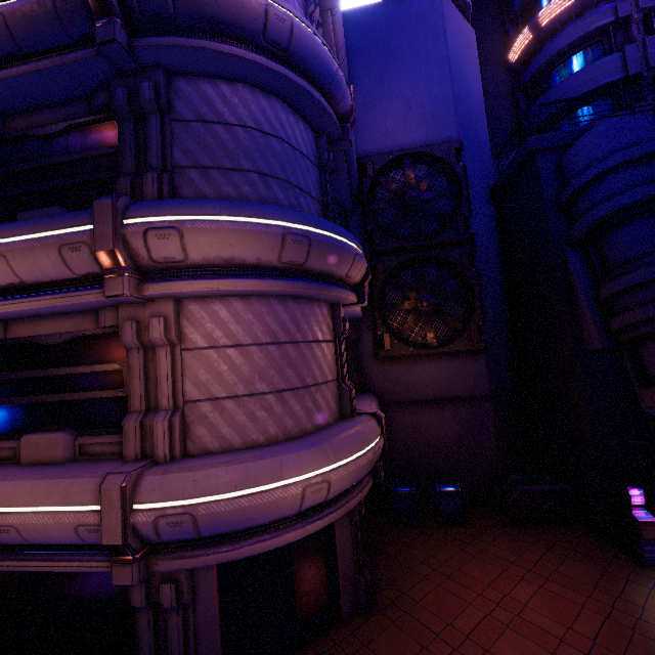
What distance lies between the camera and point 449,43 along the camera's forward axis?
14.4 meters

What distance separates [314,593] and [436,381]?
27.7 feet

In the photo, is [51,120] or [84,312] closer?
[84,312]

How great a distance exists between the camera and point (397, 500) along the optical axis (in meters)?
12.2

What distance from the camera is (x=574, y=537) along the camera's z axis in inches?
401

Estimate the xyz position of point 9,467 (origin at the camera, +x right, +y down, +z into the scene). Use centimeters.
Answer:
(-628, 276, 648)

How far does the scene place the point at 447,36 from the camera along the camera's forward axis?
14.3 m

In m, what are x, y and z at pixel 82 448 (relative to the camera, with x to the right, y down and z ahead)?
(-4.92, 2.43, 6.57)

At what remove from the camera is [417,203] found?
13070 millimetres

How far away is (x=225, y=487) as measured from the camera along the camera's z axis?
17.6 ft

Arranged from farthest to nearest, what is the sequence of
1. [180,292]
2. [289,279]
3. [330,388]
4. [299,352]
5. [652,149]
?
[652,149], [330,388], [299,352], [289,279], [180,292]

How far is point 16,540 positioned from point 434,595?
9077mm

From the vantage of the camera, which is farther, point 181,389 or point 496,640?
point 496,640

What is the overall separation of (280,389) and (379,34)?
55.1 feet

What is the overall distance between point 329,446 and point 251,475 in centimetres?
160

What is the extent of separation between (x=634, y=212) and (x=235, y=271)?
1083 cm

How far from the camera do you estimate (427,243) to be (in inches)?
506

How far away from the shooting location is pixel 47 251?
18.9 feet

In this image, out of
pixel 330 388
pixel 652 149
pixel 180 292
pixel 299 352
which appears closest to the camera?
pixel 180 292

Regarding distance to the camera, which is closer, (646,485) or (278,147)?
(278,147)

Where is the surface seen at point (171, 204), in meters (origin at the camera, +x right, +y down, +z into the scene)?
(-2.71, -2.14, 5.70)

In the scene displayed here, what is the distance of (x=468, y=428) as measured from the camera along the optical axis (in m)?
13.0

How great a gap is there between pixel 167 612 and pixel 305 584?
2925mm
